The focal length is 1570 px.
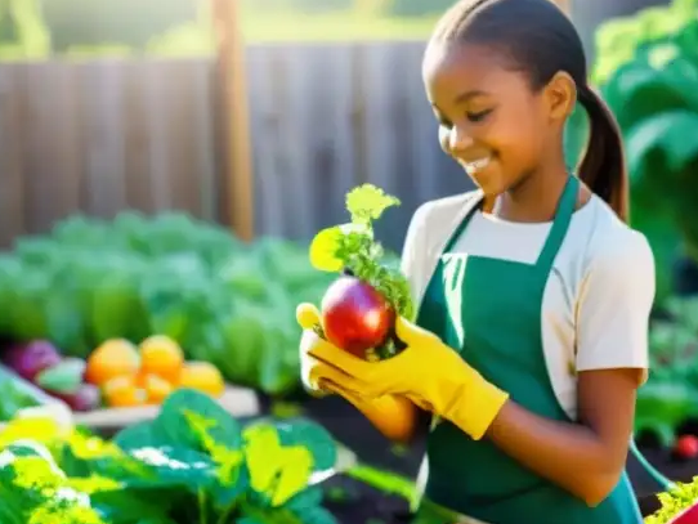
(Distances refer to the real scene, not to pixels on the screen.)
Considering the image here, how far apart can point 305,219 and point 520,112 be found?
7.55 m

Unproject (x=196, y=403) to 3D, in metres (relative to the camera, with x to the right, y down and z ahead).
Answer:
(-0.25, 0.24, 2.63)

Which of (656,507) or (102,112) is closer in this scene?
(656,507)

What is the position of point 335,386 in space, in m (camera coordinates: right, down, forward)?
(-0.02, 0.18, 2.26)

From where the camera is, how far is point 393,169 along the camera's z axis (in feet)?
33.0

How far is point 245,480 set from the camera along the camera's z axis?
96.2 inches

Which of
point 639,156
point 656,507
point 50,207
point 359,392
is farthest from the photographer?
point 50,207

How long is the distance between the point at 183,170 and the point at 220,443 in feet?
23.0

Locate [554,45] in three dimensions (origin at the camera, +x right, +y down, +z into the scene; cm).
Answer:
(31, -32, 235)

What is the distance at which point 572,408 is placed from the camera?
2375 millimetres

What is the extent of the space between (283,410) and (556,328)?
402 centimetres

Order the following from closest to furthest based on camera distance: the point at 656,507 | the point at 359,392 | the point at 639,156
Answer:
the point at 359,392 < the point at 656,507 < the point at 639,156

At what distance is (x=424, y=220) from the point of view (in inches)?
101

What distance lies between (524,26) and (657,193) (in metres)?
5.92

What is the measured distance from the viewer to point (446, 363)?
2191mm

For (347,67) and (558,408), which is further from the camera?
(347,67)

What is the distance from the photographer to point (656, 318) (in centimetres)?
831

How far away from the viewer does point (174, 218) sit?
832 cm

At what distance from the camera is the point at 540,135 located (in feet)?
7.69

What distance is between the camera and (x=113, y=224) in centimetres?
874

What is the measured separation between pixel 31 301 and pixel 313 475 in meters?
4.70

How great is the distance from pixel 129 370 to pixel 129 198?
165 inches
